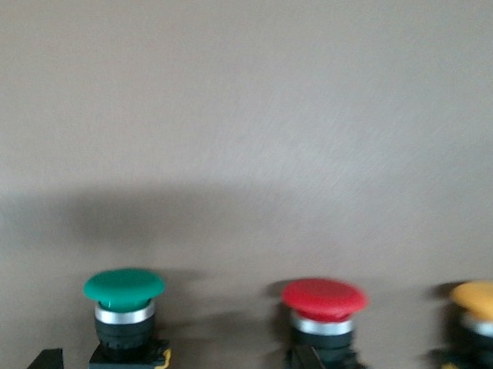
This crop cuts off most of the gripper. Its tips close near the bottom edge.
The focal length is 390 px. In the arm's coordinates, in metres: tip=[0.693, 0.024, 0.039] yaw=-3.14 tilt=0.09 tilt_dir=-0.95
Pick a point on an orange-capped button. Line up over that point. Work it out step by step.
Orange-capped button: at (487, 343)
Going straight down, the gripper lands at: (187, 321)
Offset right in the picture ≈ 0.142 m
Offset up in the picture ≈ -0.003 m
Picture right, in the arm's axes = (cos(yaw), sin(yaw)) = (cos(-3.14), sin(-3.14)) = (-1.000, -0.002)
Picture up, in the arm's axes = (-sin(yaw), cos(yaw)) = (0.002, -1.000)
Move = offset right · picture right + offset up · picture up = 0.142 · (-1.000, -0.002) + (-0.003) · (0.002, -1.000) = (-0.142, 0.003) m
New position = tip + move = (0.693, 0.024) + (-0.142, 0.003) = (0.551, 0.027) m
Length of the move = √((-0.142)² + 0.003²) = 0.142 m
Lined up to begin with (within 0.02 m)? 0.142 ≥ 0.02, so no
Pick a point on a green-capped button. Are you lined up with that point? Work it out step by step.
Green-capped button: at (123, 356)
Going straight down, the gripper lands at: (187, 321)
Offset right in the picture ≈ -0.028 m
Offset up in the picture ≈ -0.009 m
Picture right, in the arm's axes = (cos(yaw), sin(yaw)) = (cos(-3.14), sin(-3.14)) = (-1.000, -0.002)
Picture up, in the arm's axes = (-sin(yaw), cos(yaw)) = (0.002, -1.000)
Move = offset right · picture right + offset up · picture up = -0.028 · (-1.000, -0.002) + (-0.009) · (0.002, -1.000) = (0.028, 0.009) m
New position = tip + move = (0.693, 0.024) + (0.028, 0.009) = (0.721, 0.033) m
Length of the move = √(0.028² + 0.009²) = 0.029 m
Lined up (within 0.02 m)? 0.029 ≥ 0.02, so no
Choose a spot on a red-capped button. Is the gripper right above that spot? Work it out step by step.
Red-capped button: at (324, 317)
Going straight down, the gripper lands at: (187, 321)
Offset right in the picture ≈ 0.066 m
Offset up in the picture ≈ 0.011 m
Picture right, in the arm's axes = (cos(yaw), sin(yaw)) = (cos(-3.14), sin(-3.14)) = (-1.000, -0.002)
Picture up, in the arm's axes = (-sin(yaw), cos(yaw)) = (0.002, -1.000)
Move = offset right · picture right + offset up · picture up = 0.066 · (-1.000, -0.002) + 0.011 · (0.002, -1.000) = (-0.066, -0.011) m
New position = tip + move = (0.693, 0.024) + (-0.066, -0.011) = (0.627, 0.013) m
Length of the move = √((-0.066)² + (-0.011)²) = 0.067 m
Lined up (within 0.02 m)? 0.067 ≥ 0.02, so no
